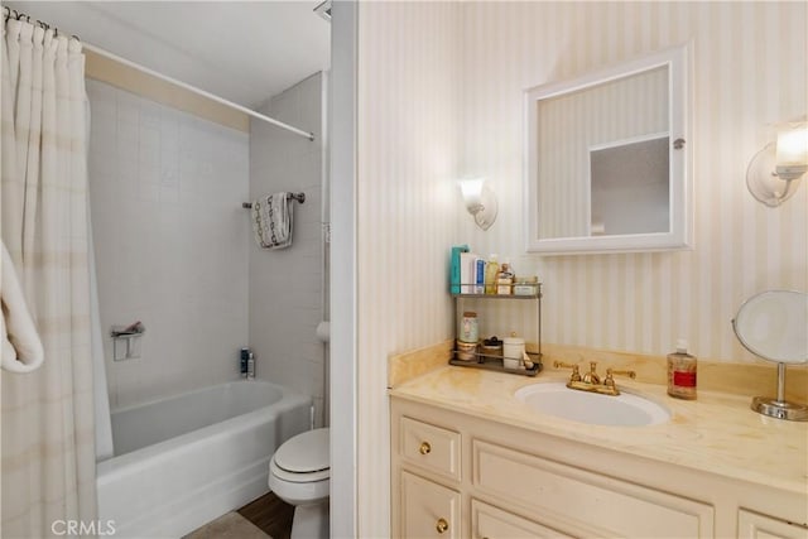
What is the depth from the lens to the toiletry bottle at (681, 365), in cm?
109.6
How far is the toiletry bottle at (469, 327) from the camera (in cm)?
148.3
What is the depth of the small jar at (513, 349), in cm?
139.6
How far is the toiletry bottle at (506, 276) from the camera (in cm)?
144.0
